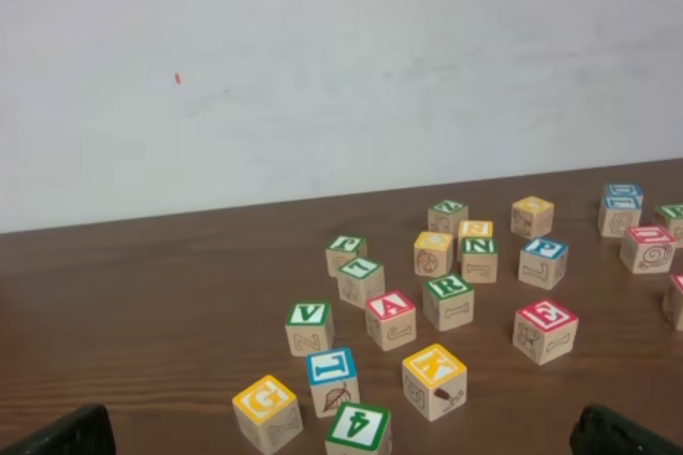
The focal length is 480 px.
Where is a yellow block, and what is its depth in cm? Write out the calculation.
Location: (434, 366)
Opposite edges: (416, 375), (453, 355)
Size in pixels = sqrt((453 - 416)**2 + (375 - 355)**2) = 42 px
True size ~ 2.7 cm
Distance from the camera = focal length * true size / size in pixels = 480 * 2.7 / 42 = 30.9 cm
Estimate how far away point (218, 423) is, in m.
0.317
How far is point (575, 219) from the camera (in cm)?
49.4
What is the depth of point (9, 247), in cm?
60.8
